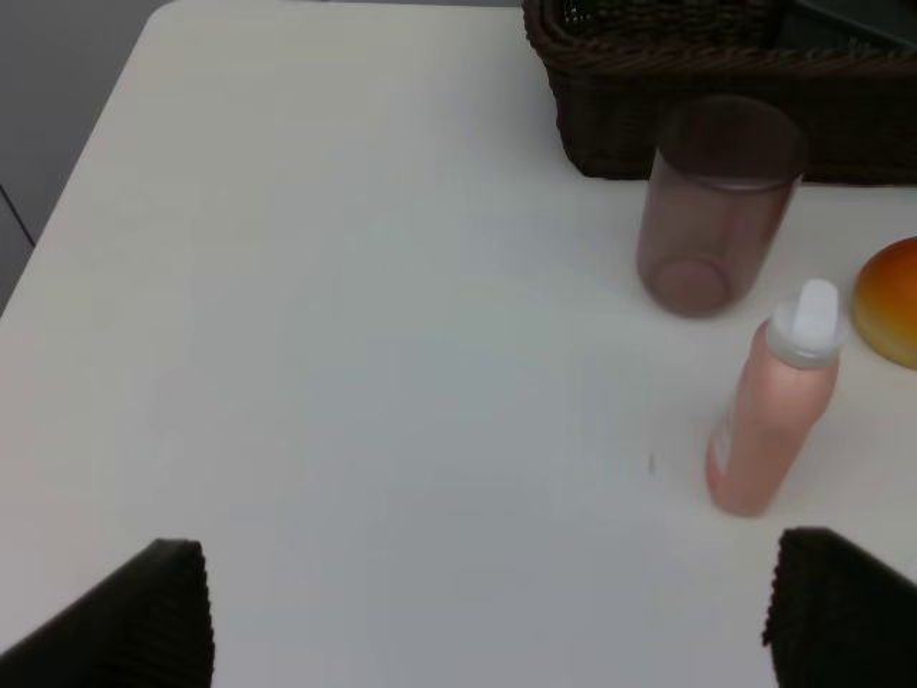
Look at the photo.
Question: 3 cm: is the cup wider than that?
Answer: yes

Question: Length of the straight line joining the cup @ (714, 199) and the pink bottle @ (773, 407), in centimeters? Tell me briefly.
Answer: Estimated: 10.7 cm.

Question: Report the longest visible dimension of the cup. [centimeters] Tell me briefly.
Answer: About 11.2 cm, I think.

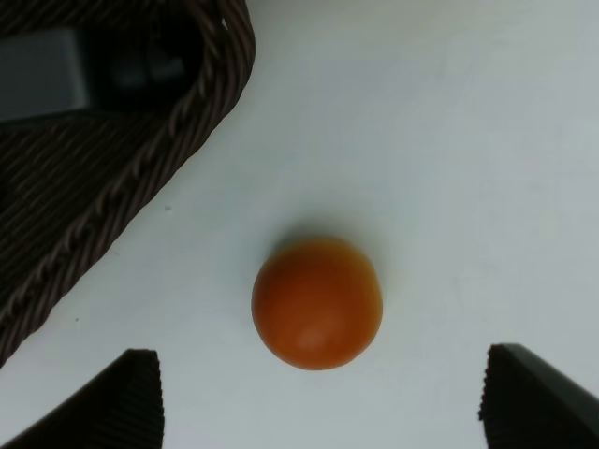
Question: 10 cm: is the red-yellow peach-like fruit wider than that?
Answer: no

